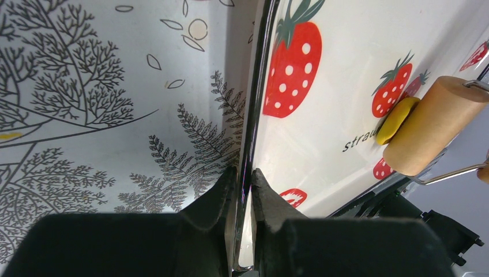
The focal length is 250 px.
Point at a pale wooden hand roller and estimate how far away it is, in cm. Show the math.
Pixel: (452, 103)
Endpoints: (417, 104), (452, 139)
Size in the image = √((452 − 417)² + (139 − 104)²) = 49 px
True size ≈ 4.1 cm
Depth = focal length × true size ÷ size in the image = 250 × 4.1 ÷ 49 = 20.9 cm
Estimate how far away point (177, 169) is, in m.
0.123
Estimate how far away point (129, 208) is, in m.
0.120
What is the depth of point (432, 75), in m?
0.241
